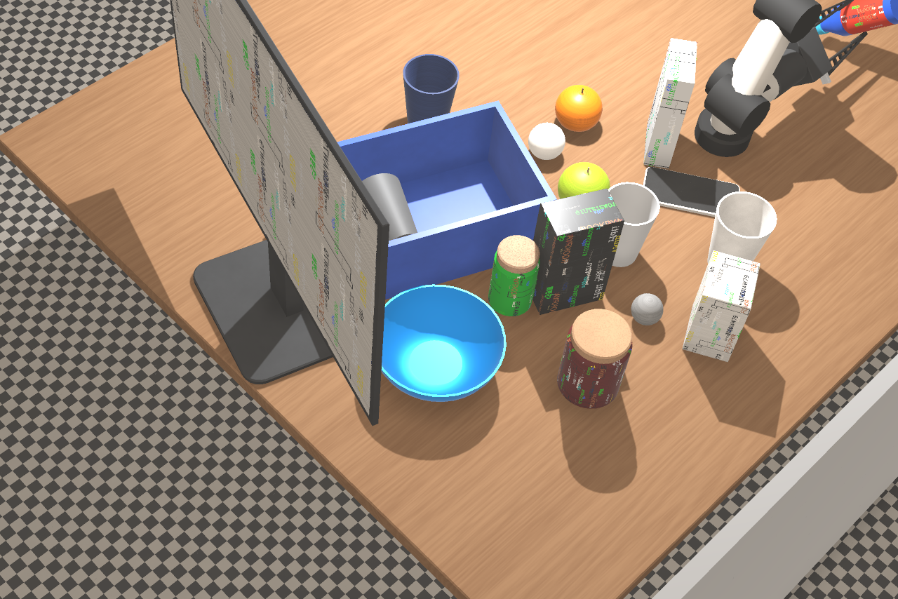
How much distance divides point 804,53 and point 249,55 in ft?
3.132

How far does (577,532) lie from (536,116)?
28.36 inches

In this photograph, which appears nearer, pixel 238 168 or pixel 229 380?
pixel 238 168

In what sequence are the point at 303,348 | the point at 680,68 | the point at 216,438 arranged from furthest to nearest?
1. the point at 216,438
2. the point at 680,68
3. the point at 303,348

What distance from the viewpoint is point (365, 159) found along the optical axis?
6.358ft

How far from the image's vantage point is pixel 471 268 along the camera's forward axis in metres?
1.915

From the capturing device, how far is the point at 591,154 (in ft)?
6.828

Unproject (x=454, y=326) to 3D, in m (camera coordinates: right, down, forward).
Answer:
(0.007, 0.037, 1.856)

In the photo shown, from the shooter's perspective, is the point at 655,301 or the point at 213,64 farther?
the point at 655,301

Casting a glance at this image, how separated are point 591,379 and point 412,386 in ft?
0.786

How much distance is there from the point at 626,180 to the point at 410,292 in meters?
0.430

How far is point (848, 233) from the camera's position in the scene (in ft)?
6.641

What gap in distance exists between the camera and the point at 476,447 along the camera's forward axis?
176.1cm

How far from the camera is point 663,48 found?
7.329 ft

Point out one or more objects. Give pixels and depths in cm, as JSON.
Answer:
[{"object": "cup", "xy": [431, 81], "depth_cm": 206.0}, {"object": "box", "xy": [575, 250], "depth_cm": 179.0}]

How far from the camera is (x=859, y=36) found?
216.5 cm

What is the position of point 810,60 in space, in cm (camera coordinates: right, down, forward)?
(55.7, -36.8, 207.0)

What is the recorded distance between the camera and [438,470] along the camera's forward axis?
1737 millimetres
